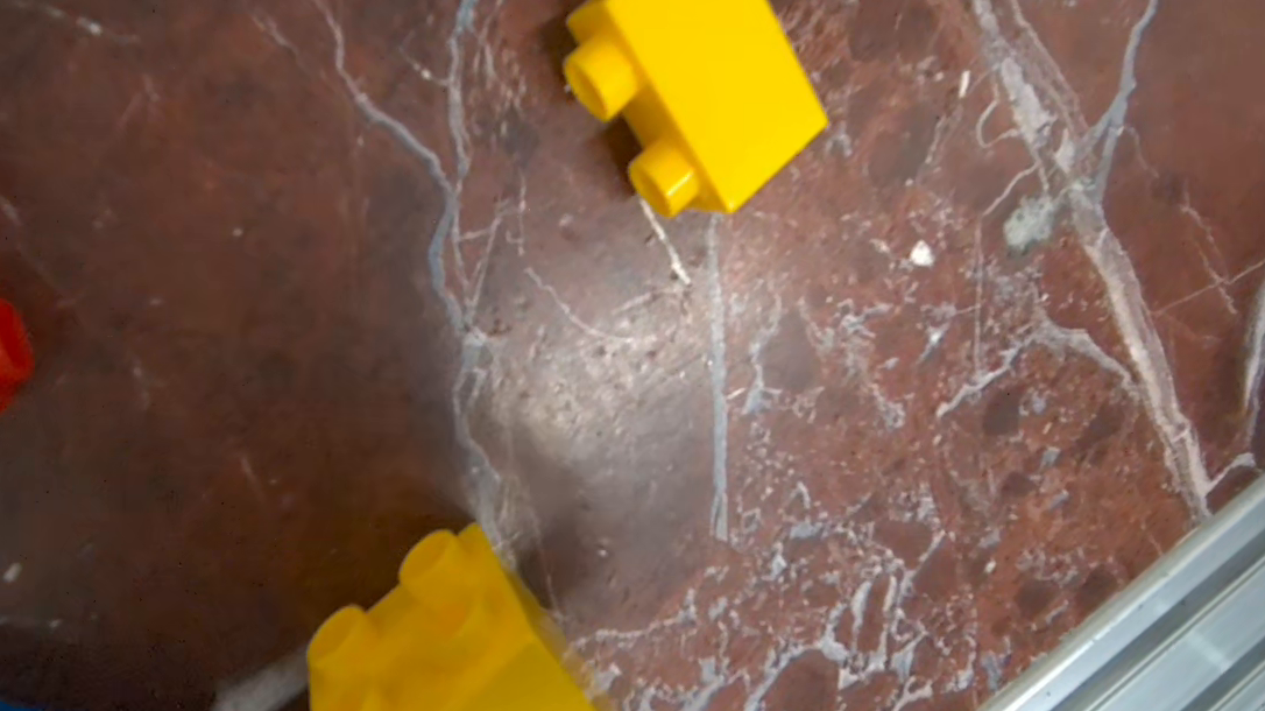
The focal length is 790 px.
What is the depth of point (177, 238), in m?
0.10
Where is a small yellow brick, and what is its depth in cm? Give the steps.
Location: (685, 60)
Opposite edges: (626, 120), (778, 21)
Size in the image = √((778 - 626)² + (120 - 21)²) = 181 px
Real size ≈ 2.3 cm
Distance from the camera = focal length × real size / size in the image = 790 × 2.3 / 181 = 10.0 cm
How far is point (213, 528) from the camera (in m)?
0.11
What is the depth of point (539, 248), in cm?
11.7
